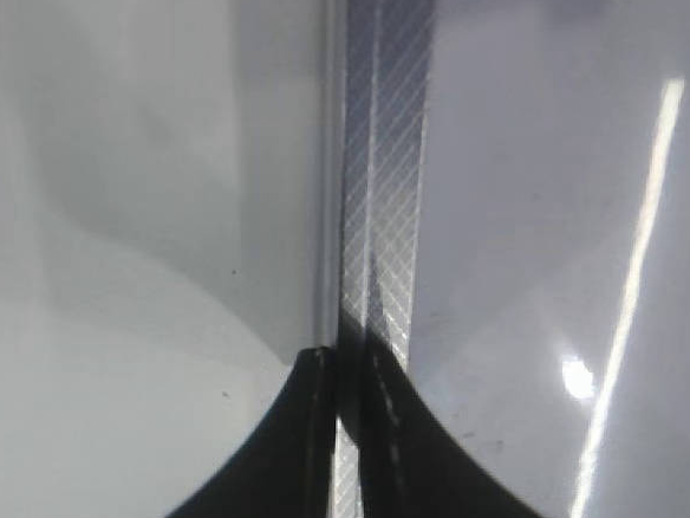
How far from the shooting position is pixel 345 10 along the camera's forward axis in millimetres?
100

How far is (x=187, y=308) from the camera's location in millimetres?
121

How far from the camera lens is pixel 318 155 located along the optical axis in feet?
0.37

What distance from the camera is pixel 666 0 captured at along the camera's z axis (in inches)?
4.37

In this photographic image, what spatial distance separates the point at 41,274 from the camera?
4.35 inches

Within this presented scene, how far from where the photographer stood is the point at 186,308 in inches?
4.75

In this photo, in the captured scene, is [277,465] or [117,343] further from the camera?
[117,343]

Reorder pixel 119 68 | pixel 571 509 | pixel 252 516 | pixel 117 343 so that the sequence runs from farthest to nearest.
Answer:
pixel 571 509
pixel 117 343
pixel 119 68
pixel 252 516

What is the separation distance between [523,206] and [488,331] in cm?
3.0

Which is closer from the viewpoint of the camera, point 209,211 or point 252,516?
point 252,516

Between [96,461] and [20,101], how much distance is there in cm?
7.8

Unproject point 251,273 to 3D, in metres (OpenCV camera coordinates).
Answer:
(-0.020, 0.003, 0.121)

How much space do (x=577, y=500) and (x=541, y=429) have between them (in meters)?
0.03

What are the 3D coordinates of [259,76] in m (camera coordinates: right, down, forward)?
(-0.016, -0.033, 0.105)

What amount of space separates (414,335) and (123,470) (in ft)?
0.24

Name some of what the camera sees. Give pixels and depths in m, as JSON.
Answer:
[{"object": "hatched grey frame rail", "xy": [383, 188], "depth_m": 0.113}]

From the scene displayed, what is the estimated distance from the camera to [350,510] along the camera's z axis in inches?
5.68

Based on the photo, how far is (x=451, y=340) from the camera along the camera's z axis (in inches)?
5.16
